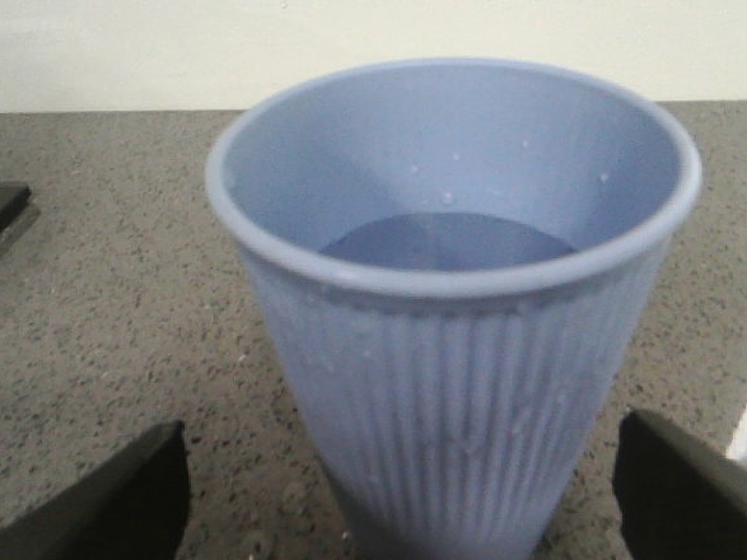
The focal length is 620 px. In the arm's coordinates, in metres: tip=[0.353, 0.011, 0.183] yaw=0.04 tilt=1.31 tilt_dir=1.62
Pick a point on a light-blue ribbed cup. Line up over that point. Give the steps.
Light-blue ribbed cup: pixel (466, 381)
Spot straight below the gripper: (413, 485)
Gap right in the image ≈ 0.010 m
Gap up in the image ≈ -0.010 m (measured parallel to the ground, though from here the point appears above the landing spot)
Image right, in the arm's axes = (cos(yaw), sin(yaw)) = (cos(0.04), sin(0.04)) = (0.999, 0.040)
Image up, in the arm's axes = (-sin(yaw), cos(yaw)) = (-0.040, 0.999)
Move = gap right * image right + gap up * image up = 0.010 * (0.999, 0.040) + (-0.010) * (-0.040, 0.999) = (0.010, -0.010) m
New position = tip + move = (0.353, 0.011) + (0.010, -0.010) = (0.363, 0.001) m
Distance to move = sqrt(0.010^2 + (-0.010)^2) = 0.014 m
Lined up before moving (within 0.02 m)? 0.014 < 0.02, so yes
